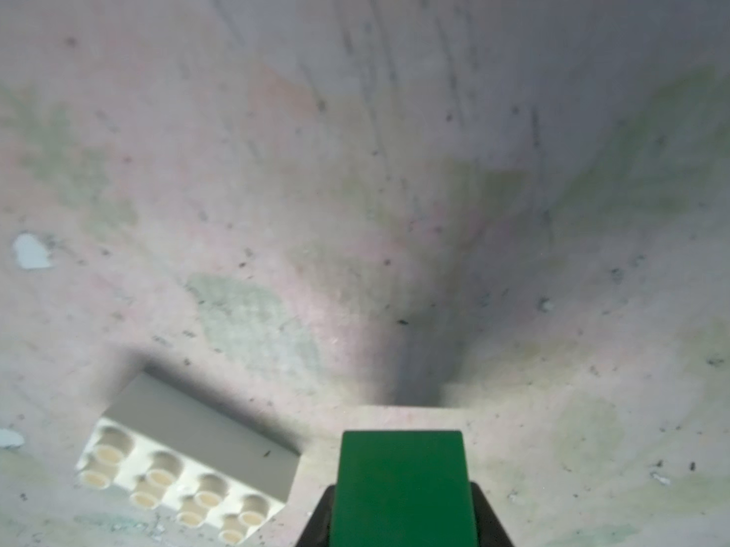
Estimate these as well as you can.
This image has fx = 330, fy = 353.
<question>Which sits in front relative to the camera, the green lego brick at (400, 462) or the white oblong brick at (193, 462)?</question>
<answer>The green lego brick</answer>
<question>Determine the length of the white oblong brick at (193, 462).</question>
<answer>About 0.064 metres</answer>
